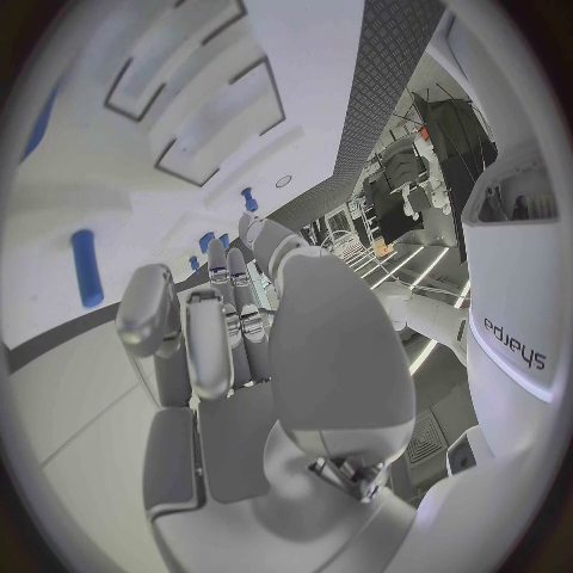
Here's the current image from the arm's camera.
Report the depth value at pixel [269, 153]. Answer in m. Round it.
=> approximately 0.12 metres
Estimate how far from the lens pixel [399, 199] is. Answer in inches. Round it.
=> approximately 82 inches
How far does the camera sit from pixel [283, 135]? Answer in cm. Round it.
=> approximately 11 centimetres
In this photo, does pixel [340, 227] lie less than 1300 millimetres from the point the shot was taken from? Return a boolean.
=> false
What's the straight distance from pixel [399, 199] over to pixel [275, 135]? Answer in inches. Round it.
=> approximately 117 inches
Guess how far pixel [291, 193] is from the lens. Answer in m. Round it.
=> approximately 0.23 metres
